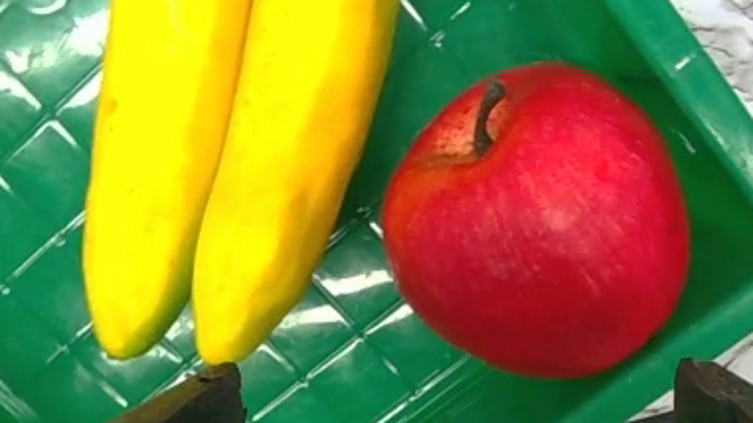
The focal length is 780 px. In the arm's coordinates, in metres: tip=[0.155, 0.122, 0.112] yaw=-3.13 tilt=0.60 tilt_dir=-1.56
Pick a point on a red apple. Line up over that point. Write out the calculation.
Red apple: at (536, 218)
Spot straight below the gripper: (467, 330)
Error right in the image ~ 0.015 m
Error up in the image ~ 0.028 m
Image right, in the arm's axes = (cos(yaw), sin(yaw)) = (cos(-3.13), sin(-3.13)) = (-1.000, -0.012)
Image up, in the arm's axes = (-sin(yaw), cos(yaw)) = (0.012, -1.000)
Move = error right * image right + error up * image up = 0.015 * (-1.000, -0.012) + 0.028 * (0.012, -1.000) = (-0.015, -0.028) m
Target = tip + move = (0.155, 0.122) + (-0.015, -0.028) = (0.140, 0.094) m
Length of the move = sqrt((-0.015)**2 + (-0.028)**2) = 0.032 m
Lined up before moving (within 0.02 m)? 0.032 >= 0.02, so no
